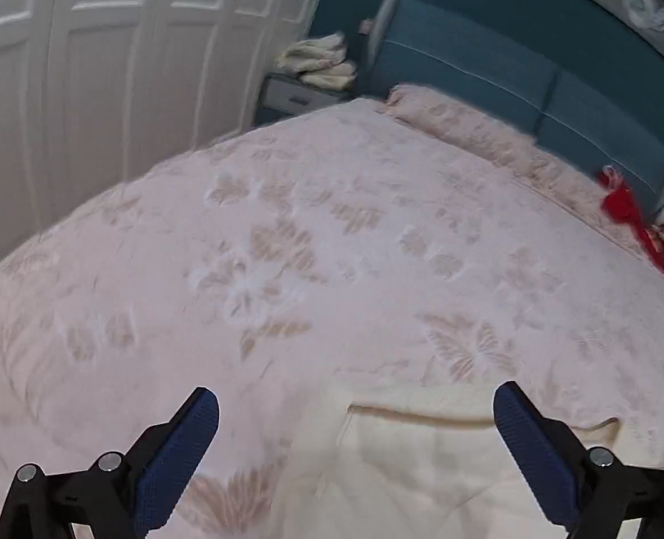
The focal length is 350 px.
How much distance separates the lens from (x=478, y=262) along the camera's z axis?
1.837 feet

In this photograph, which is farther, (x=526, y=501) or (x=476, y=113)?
(x=476, y=113)

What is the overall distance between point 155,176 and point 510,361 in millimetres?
567

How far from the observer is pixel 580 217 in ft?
3.828

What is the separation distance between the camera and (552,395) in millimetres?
354

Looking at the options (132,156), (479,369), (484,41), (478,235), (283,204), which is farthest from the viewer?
(484,41)

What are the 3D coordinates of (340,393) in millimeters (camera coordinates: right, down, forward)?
(6, 108, 289)

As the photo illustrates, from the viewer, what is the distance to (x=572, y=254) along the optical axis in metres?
0.781

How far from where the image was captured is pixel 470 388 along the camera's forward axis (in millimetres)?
319

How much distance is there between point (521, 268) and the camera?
59.7 centimetres

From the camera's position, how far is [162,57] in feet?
3.046

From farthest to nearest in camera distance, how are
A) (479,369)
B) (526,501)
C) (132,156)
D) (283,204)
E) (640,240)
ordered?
(640,240) → (132,156) → (283,204) → (479,369) → (526,501)

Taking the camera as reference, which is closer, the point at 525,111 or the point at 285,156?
the point at 285,156

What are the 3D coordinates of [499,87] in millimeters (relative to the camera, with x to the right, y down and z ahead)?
(806, -914, 1407)

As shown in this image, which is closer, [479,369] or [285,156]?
[479,369]

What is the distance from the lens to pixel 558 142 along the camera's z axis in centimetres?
141.7

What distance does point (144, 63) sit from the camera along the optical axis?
34.10 inches

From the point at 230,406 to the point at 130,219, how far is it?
0.276 meters

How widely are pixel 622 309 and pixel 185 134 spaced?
5.312 feet

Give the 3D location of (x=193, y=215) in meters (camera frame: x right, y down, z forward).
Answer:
(-0.179, -0.071, 0.422)

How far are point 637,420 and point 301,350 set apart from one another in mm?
524

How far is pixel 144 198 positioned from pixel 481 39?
1.734m

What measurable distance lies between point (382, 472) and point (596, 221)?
1.501 meters
